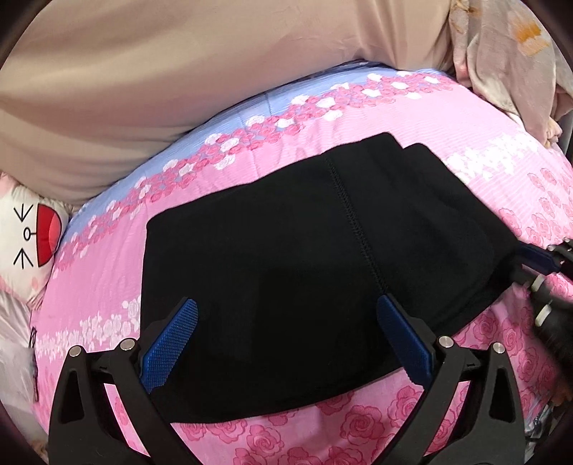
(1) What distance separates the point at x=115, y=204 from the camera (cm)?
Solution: 40.2 centimetres
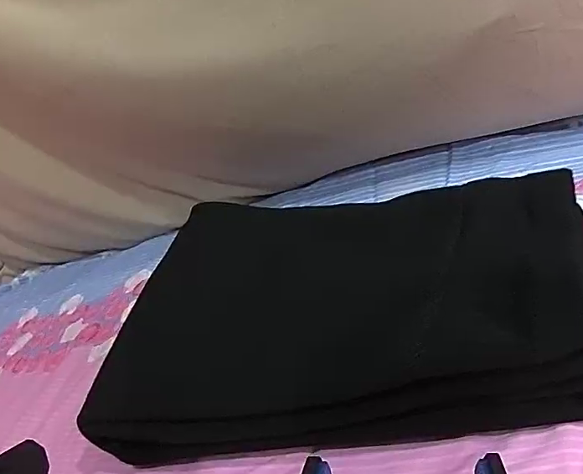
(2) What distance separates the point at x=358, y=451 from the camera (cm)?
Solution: 26.3 centimetres
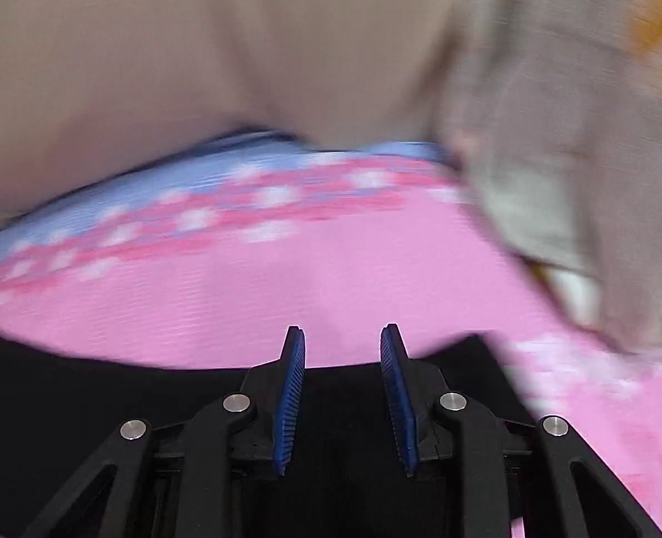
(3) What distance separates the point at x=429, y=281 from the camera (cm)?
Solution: 26.6 centimetres
